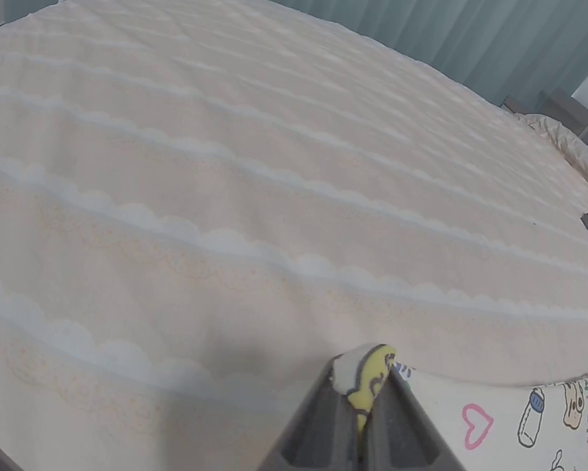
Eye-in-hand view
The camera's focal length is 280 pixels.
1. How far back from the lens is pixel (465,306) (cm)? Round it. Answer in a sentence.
By my estimate, pixel (465,306) is 18 cm from the camera.
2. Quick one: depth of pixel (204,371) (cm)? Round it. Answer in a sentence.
In camera coordinates, pixel (204,371) has a depth of 12 cm.
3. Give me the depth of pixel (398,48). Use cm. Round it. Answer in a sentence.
Looking through the camera, pixel (398,48) is about 100 cm away.
